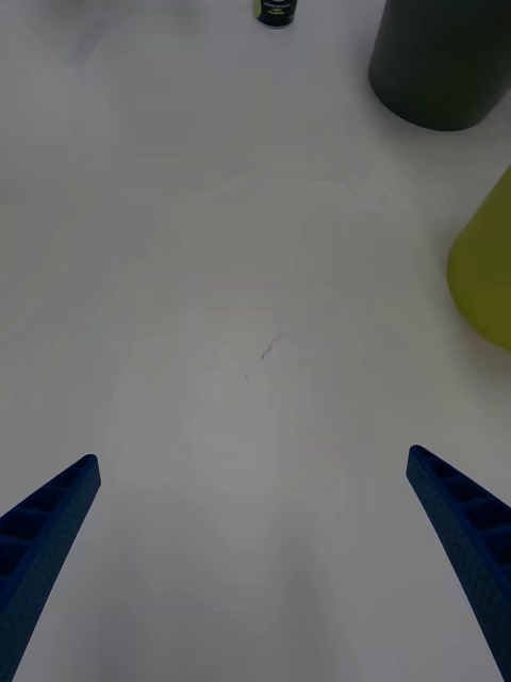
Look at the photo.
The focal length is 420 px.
(1) Point to a can, then give the depth in metres.
Solution: (276,12), 0.51 metres
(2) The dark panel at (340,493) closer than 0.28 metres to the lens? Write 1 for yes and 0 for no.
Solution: Can't see any dark panel
